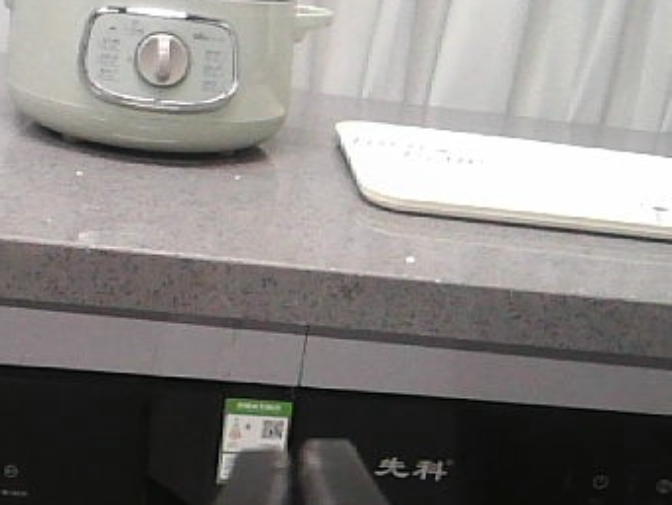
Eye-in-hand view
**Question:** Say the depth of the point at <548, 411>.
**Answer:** 66.2 centimeters

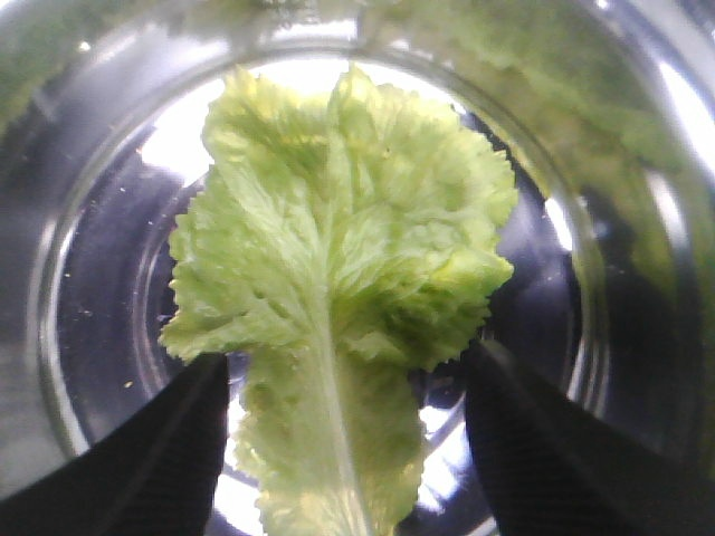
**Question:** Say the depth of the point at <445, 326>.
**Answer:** 13.9 centimeters

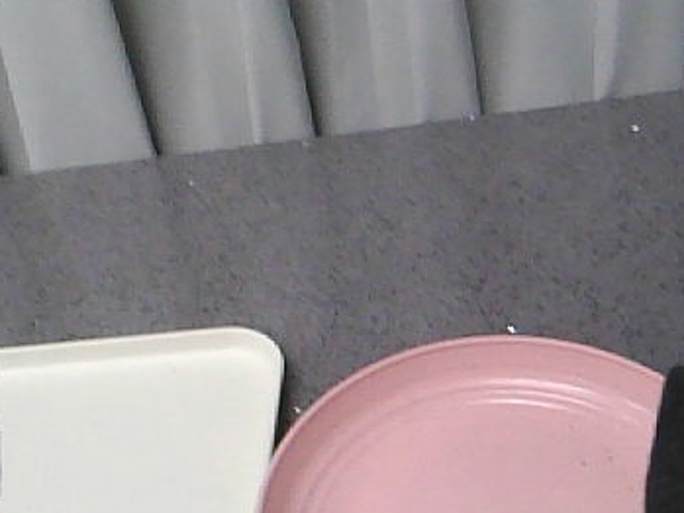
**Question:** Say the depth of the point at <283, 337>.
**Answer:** 53.5 centimeters

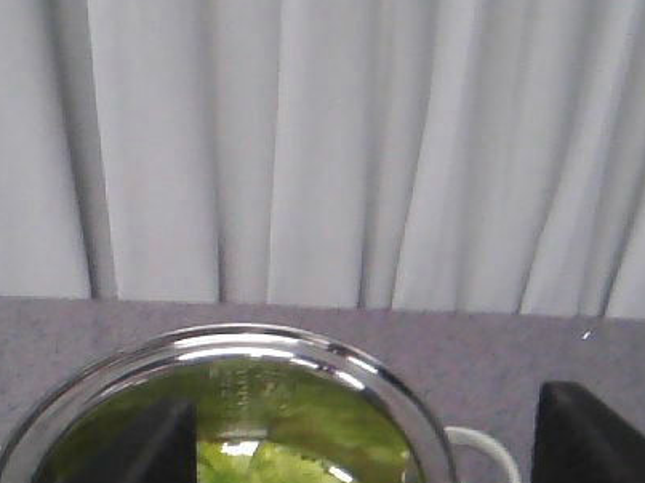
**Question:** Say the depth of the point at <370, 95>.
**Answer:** 67.7 centimeters

